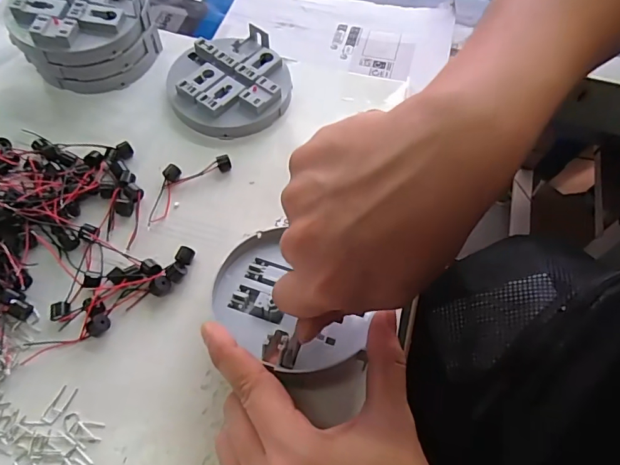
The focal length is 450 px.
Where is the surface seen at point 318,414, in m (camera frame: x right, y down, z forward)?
(0.005, 0.110, 0.274)

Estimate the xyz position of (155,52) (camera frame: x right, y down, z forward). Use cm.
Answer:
(-14.2, -16.5, 41.5)

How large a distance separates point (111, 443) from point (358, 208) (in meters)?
0.201

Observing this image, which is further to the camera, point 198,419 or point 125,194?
point 125,194

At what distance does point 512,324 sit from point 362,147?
0.865ft

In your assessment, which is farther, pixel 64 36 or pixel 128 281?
pixel 64 36

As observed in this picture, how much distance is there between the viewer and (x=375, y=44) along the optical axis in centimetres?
43.3

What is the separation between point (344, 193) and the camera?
0.203m

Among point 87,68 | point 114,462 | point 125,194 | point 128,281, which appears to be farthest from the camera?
point 87,68

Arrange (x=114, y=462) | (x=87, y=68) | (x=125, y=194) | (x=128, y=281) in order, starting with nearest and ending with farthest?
(x=114, y=462) → (x=128, y=281) → (x=125, y=194) → (x=87, y=68)

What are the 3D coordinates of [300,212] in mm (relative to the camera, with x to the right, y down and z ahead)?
(-4, -9, 211)

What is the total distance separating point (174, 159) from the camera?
0.361 meters

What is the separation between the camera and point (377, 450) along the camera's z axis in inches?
8.47

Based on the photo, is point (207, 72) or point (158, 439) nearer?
point (158, 439)

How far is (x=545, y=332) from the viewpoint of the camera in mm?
373

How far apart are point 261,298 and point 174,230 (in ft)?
0.322

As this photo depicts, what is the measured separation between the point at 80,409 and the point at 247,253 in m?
0.136

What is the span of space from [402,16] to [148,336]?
37.7cm

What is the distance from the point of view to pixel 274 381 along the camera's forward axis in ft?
0.761

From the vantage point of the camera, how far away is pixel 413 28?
0.441 metres

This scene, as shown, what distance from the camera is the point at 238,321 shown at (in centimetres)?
27.6

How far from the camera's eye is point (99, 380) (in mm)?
280

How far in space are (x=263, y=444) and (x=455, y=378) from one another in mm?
234
